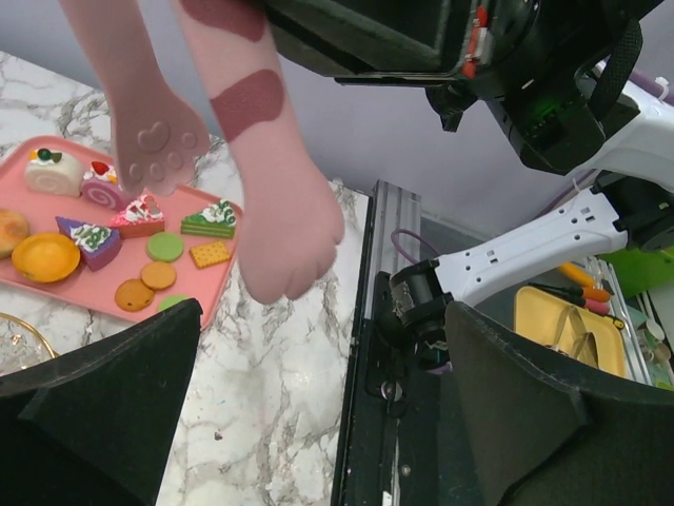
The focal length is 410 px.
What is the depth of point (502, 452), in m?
0.098
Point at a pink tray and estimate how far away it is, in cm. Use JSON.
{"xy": [87, 289], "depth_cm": 47.8}
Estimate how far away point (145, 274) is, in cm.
50.5
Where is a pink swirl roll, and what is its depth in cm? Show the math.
Position in the image: (103, 194)
Opposite edges: (83, 185), (128, 203)
Span in pixels = √((128 - 83)² + (203 - 185)²) = 48 px
Physical span ≈ 5.7 cm
Depth = focal length × physical span / span in pixels = 410 × 5.7 / 48 = 48.7 cm
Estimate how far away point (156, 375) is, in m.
0.114
